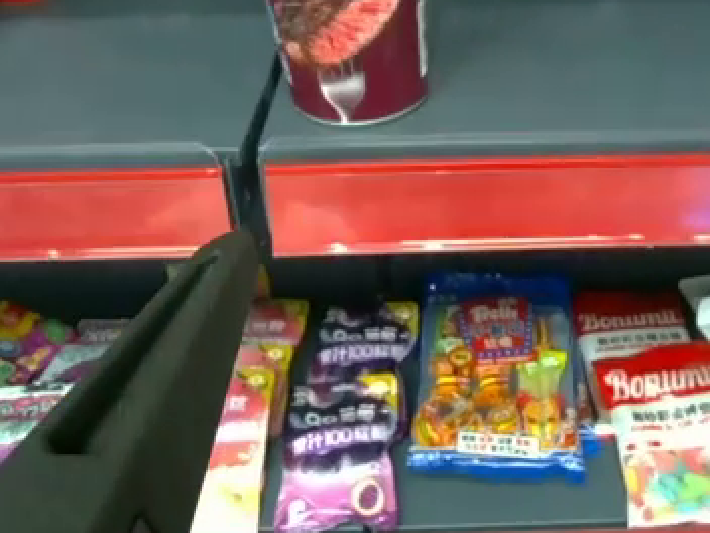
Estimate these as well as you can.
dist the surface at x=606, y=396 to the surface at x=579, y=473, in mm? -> They're about 80 millimetres apart.
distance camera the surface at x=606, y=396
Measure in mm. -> 593 millimetres.
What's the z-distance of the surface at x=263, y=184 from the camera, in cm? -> The surface at x=263, y=184 sits about 29.1 centimetres away.
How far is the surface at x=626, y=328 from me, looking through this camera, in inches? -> About 26.0 inches from the camera.
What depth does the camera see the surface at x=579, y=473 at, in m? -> The surface at x=579, y=473 sits about 0.556 metres away.
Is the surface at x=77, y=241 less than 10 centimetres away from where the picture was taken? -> No.
